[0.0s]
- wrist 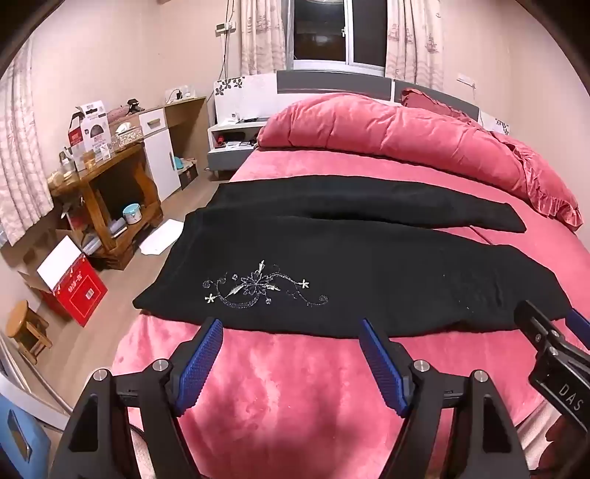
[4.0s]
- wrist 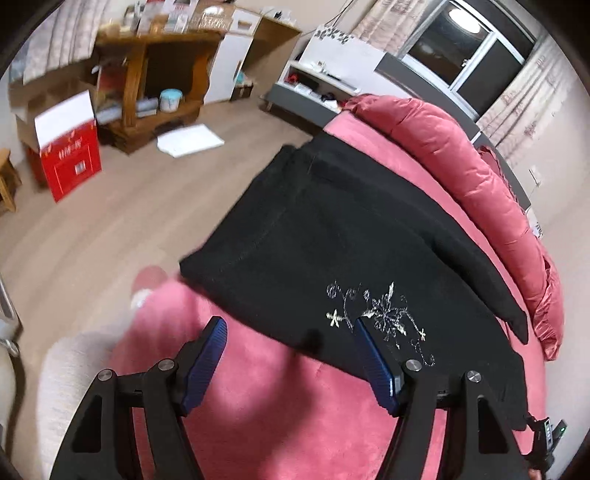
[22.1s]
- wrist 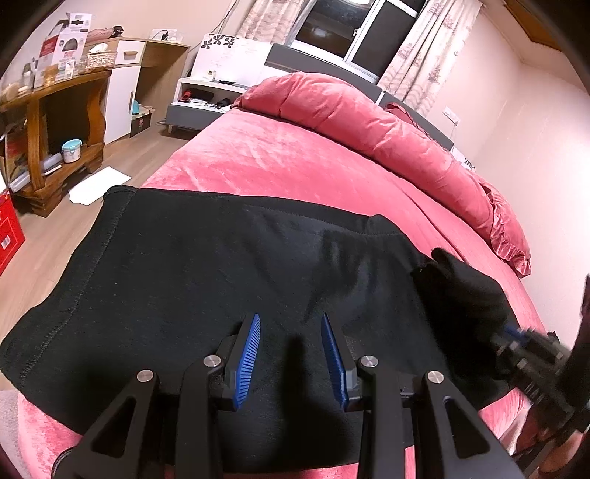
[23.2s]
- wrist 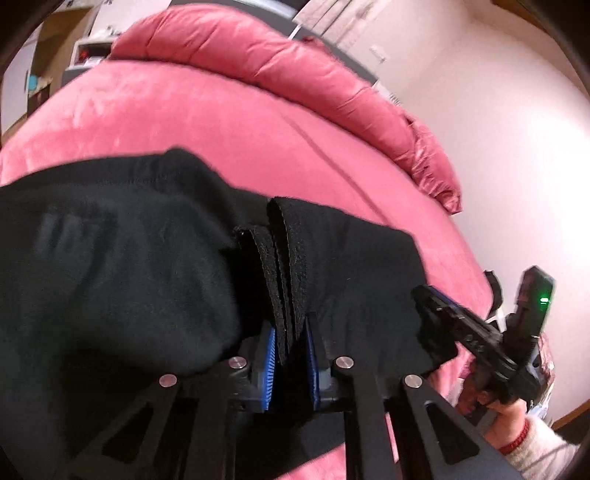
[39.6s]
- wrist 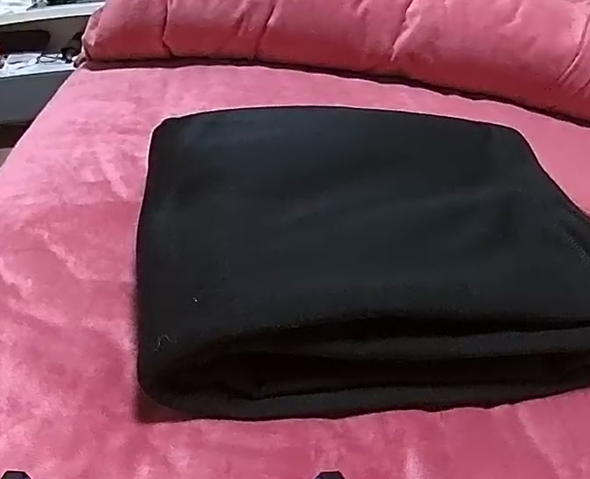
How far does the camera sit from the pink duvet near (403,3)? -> About 697 mm.
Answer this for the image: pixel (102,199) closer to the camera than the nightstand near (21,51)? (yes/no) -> yes
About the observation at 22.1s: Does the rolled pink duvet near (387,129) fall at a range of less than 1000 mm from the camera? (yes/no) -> yes
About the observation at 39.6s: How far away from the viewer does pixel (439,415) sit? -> Looks like 263 mm.
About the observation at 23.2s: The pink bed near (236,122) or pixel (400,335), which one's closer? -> I'd say pixel (400,335).
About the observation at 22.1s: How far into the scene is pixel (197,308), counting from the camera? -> That's 124 mm.
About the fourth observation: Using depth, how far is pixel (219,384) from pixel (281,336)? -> Estimated: 50 mm.
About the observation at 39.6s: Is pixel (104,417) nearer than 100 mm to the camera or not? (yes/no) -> no
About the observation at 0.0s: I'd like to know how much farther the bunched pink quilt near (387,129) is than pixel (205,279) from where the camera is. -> Approximately 330 mm.
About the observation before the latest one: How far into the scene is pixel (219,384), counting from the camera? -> Roughly 63 mm from the viewpoint.
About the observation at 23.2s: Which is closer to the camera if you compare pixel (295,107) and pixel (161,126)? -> Pixel (161,126), by the look of it.
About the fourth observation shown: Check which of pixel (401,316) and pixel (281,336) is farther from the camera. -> Pixel (401,316) lies farther out.
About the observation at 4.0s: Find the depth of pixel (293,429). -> About 117 mm from the camera.
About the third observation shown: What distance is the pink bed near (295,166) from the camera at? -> Depth: 360 mm.
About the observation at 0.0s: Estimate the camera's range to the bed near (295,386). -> 193 mm from the camera.
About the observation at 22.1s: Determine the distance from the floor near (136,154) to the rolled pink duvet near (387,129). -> About 1314 mm.
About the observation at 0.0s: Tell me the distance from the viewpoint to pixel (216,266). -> Roughly 298 mm.
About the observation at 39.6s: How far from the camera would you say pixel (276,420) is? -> Around 246 mm.
